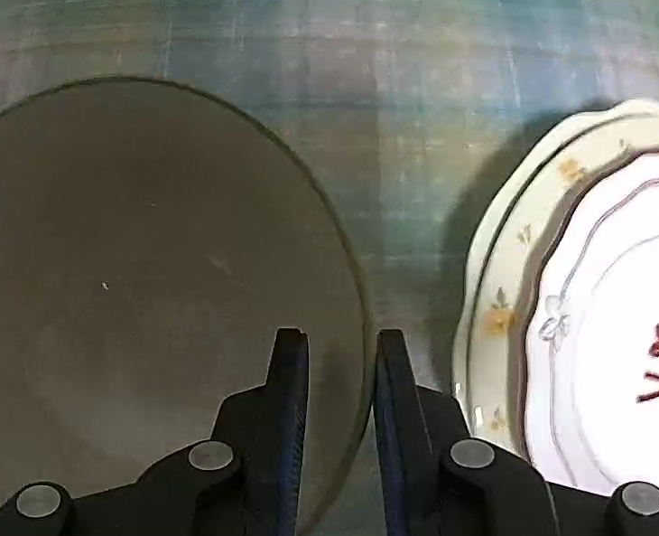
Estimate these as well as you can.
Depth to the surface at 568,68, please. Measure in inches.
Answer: 10 inches
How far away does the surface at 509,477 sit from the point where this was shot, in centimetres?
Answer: 7 centimetres
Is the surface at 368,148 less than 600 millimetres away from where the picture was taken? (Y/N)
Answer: Y
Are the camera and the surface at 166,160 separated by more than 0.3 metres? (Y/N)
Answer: N
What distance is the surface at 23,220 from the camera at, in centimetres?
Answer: 13 centimetres
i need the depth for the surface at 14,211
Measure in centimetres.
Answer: 13 centimetres
